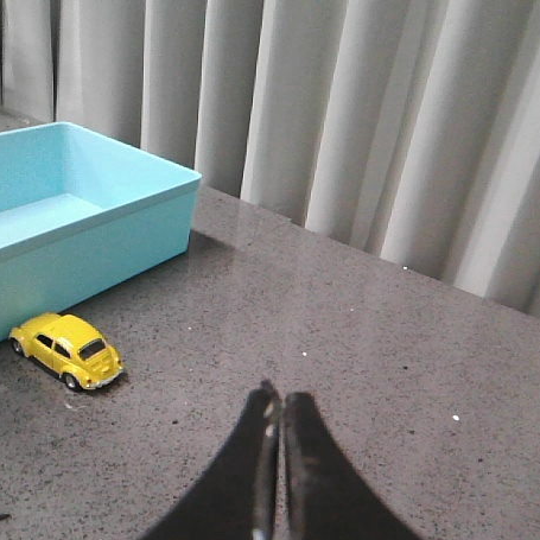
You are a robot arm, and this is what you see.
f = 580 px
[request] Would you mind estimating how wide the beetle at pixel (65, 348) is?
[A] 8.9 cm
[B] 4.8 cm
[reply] [B]
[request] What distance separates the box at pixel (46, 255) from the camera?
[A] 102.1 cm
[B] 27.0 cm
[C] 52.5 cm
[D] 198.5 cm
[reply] [C]
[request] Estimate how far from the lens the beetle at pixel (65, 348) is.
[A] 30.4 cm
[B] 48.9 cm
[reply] [B]
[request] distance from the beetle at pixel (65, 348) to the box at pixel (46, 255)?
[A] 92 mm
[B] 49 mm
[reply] [A]
